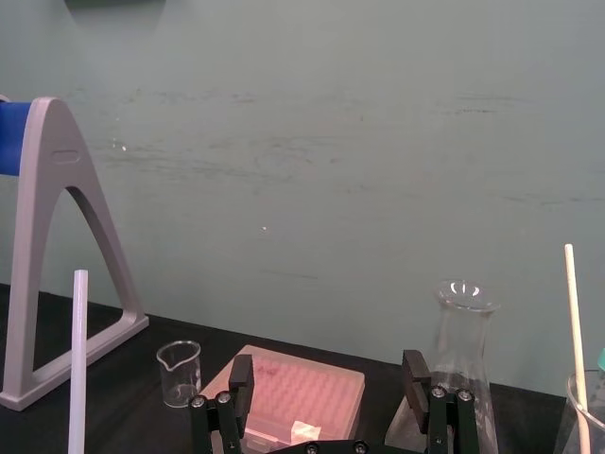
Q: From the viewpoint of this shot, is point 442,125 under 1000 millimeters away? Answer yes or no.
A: yes
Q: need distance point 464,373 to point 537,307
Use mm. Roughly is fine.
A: 438 millimeters
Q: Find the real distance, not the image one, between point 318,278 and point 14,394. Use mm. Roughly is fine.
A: 479 millimeters
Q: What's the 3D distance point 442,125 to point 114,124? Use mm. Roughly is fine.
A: 636 millimeters
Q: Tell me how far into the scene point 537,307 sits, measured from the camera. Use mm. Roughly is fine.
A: 600 millimeters
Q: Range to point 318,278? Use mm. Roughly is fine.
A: 713 millimeters
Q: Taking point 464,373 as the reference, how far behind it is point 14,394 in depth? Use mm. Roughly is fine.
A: 78 millimeters
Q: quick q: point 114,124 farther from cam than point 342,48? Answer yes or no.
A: yes
